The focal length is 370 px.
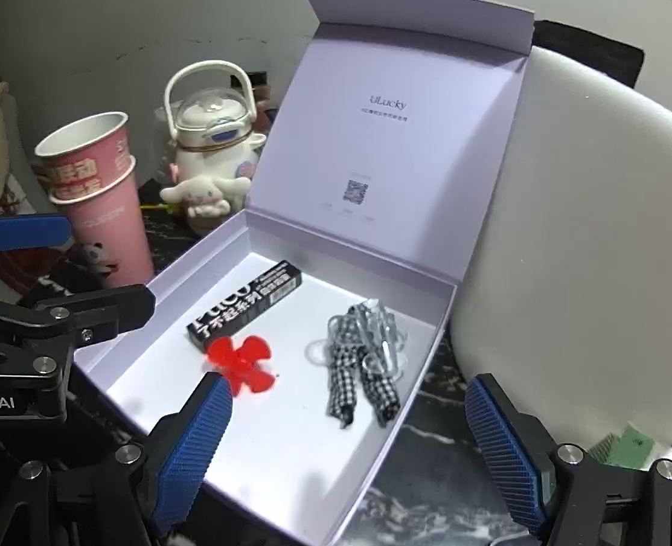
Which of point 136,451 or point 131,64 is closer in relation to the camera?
point 136,451

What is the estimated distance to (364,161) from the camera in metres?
0.32

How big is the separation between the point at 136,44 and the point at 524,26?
2.234ft

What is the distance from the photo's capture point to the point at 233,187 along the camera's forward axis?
0.34m

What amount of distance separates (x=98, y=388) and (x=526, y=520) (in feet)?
0.84

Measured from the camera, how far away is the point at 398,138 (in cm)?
30.9

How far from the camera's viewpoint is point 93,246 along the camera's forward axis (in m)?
0.28

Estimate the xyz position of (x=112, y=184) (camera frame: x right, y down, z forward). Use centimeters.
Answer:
(-18.4, -7.2, 25.9)

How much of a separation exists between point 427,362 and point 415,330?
89 mm

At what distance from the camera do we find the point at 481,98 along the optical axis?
0.28m

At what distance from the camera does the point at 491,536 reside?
0.631ft

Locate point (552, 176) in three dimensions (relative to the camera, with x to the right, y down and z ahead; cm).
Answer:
(14.0, -6.4, 20.7)

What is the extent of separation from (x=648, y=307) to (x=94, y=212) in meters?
0.39

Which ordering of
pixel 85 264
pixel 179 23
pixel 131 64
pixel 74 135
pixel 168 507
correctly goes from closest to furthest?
1. pixel 168 507
2. pixel 74 135
3. pixel 85 264
4. pixel 179 23
5. pixel 131 64

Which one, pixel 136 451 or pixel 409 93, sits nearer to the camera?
pixel 136 451

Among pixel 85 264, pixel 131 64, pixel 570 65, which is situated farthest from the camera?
pixel 131 64

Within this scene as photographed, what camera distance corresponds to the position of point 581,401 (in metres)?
0.20

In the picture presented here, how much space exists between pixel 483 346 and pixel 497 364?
0.75 inches

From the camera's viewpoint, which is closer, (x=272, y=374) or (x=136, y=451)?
(x=136, y=451)

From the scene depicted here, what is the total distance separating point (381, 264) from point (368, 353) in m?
0.08

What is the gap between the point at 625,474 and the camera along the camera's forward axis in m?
0.06

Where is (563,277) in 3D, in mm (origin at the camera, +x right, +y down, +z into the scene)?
(142, 3, 201)

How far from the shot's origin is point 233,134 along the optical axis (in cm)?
32.9
